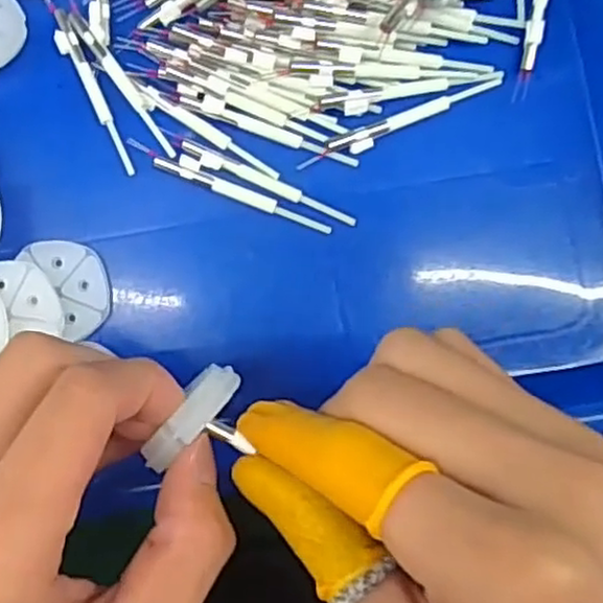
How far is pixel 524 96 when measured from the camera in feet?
0.933

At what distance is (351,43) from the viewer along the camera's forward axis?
10.37 inches

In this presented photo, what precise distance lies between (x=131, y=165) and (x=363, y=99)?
8.8 cm

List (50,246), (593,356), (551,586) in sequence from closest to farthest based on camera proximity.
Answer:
(551,586)
(50,246)
(593,356)

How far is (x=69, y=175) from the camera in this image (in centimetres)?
26.3

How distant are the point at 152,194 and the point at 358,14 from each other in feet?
0.323

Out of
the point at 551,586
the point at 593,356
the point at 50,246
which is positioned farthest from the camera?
the point at 593,356

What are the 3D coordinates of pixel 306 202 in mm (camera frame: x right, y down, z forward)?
(0, -37, 272)

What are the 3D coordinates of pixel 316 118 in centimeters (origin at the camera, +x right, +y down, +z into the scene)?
(0.4, -6.8, 27.0)

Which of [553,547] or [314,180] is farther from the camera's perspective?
[314,180]

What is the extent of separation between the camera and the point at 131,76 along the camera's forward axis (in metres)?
0.262

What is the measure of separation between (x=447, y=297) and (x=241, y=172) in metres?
0.088

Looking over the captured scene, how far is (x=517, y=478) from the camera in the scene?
6.77 inches

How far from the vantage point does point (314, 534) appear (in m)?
0.196

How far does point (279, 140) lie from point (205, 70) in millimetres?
37

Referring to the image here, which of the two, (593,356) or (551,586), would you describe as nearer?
(551,586)

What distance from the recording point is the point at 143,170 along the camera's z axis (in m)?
0.265

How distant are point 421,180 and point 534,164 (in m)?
0.042

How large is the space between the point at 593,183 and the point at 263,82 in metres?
0.126

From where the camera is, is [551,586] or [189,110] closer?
[551,586]

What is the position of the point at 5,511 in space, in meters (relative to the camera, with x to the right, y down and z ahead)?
(-0.065, 0.046, 0.151)

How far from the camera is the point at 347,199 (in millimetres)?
275

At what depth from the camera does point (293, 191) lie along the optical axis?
0.271 meters
